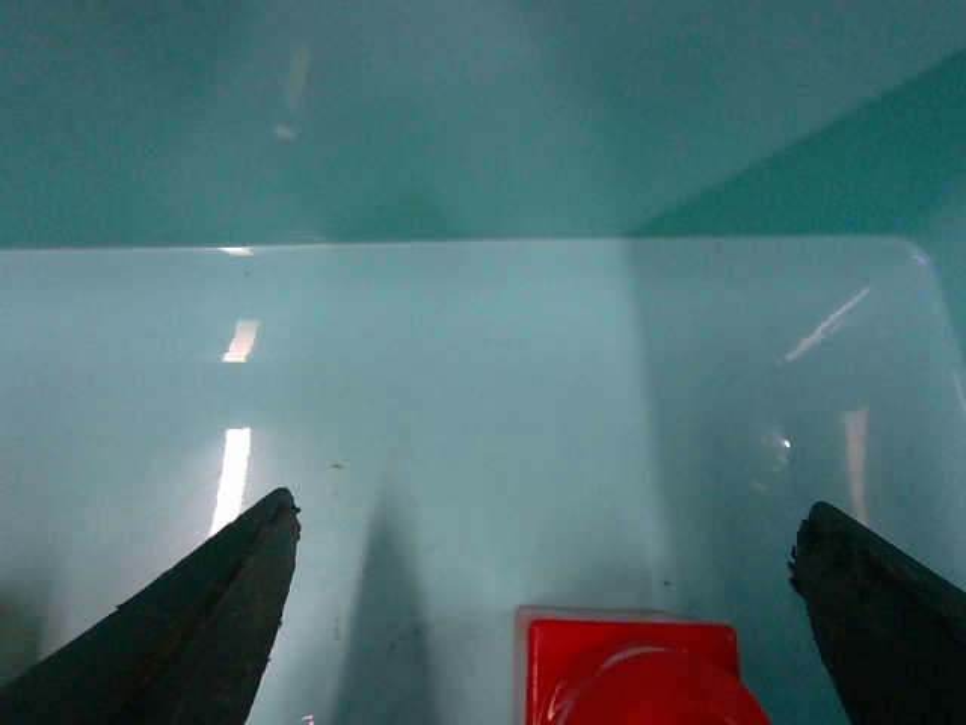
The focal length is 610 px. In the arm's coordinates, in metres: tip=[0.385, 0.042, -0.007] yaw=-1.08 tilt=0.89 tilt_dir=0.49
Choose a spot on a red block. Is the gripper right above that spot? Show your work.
Red block: at (634, 674)
Spot straight below the gripper: (534, 531)
Error right in the picture ≈ 0.008 m
Error up in the picture ≈ -0.023 m
Picture right, in the arm's axes = (cos(yaw), sin(yaw)) = (cos(-1.08), sin(-1.08)) = (0.471, -0.882)
Picture up, in the arm's axes = (-sin(yaw), cos(yaw)) = (0.882, 0.471)
Move = error right × picture right + error up × picture up = 0.008 × (0.471, -0.882) + (-0.023) × (0.882, 0.471) = (-0.017, -0.018) m
New position = tip + move = (0.385, 0.042) + (-0.017, -0.018) = (0.368, 0.024) m
Distance to move = √((-0.017)² + (-0.018)²) = 0.025 m
Lined up (within 0.02 m)? 0.025 ≥ 0.02, so no
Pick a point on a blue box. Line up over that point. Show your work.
Blue box: at (455, 379)
Spot straight below the gripper: (534, 531)
Error right in the picture ≈ -0.018 m
Error up in the picture ≈ 0.032 m
Picture right, in the arm's axes = (cos(yaw), sin(yaw)) = (cos(-1.08), sin(-1.08)) = (0.471, -0.882)
Picture up, in the arm's axes = (-sin(yaw), cos(yaw)) = (0.882, 0.471)
Move = error right × picture right + error up × picture up = -0.018 × (0.471, -0.882) + 0.032 × (0.882, 0.471) = (0.020, 0.031) m
New position = tip + move = (0.385, 0.042) + (0.020, 0.031) = (0.405, 0.073) m
Distance to move = √(0.020² + 0.031²) = 0.037 m
Lined up before moving (within 0.02 m)? 0.037 ≥ 0.02, so no
